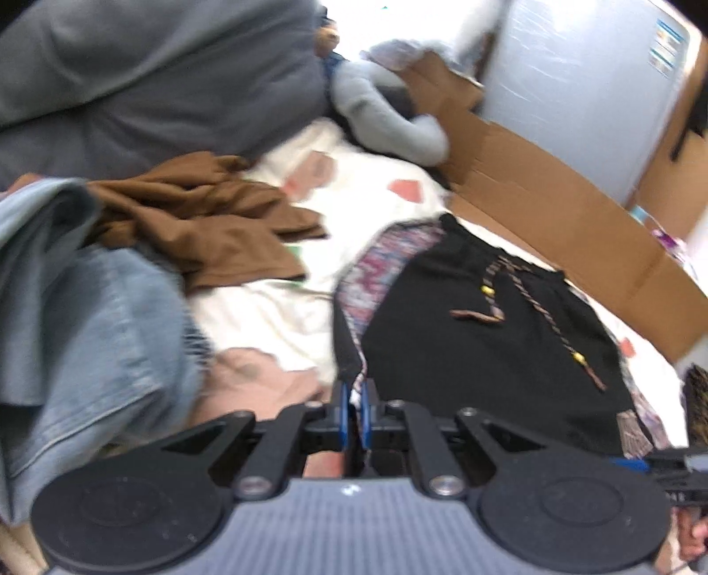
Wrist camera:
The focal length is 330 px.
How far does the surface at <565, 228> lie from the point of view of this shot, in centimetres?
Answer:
61.2
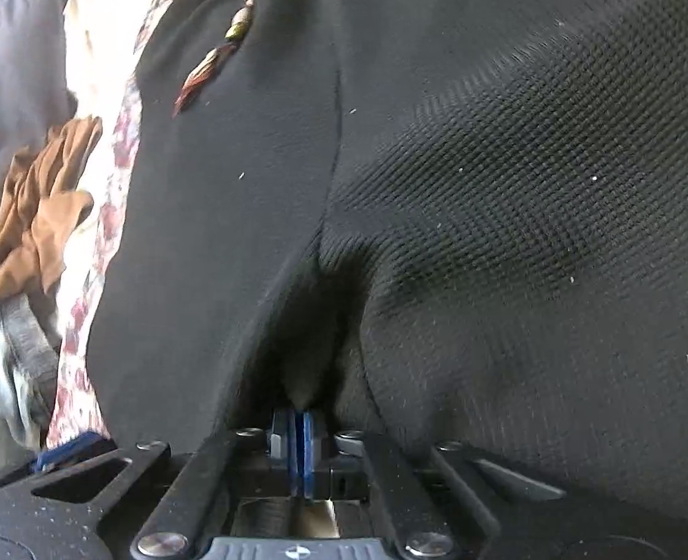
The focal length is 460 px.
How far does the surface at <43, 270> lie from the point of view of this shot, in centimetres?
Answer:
43.2
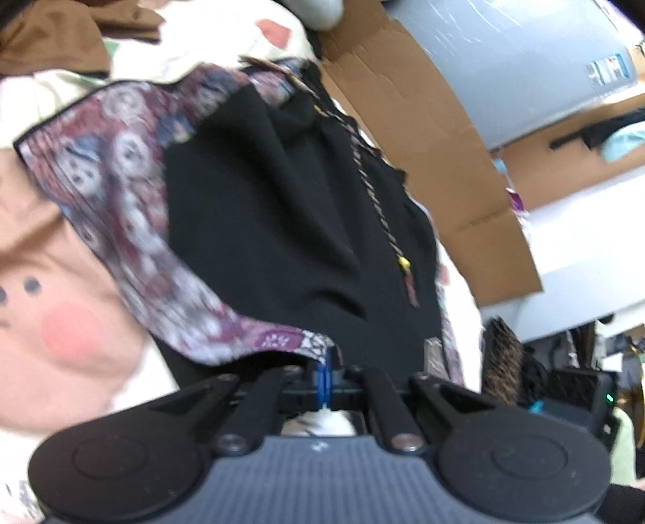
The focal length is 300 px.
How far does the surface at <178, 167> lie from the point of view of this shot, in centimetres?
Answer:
19.8
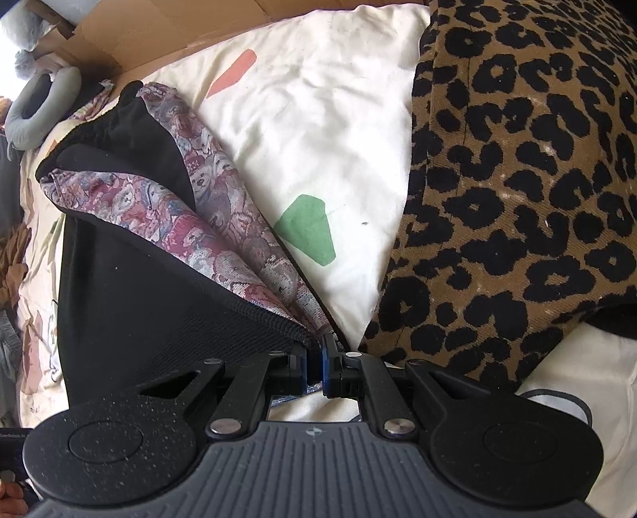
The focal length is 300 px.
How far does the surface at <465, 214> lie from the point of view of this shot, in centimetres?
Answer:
13.0
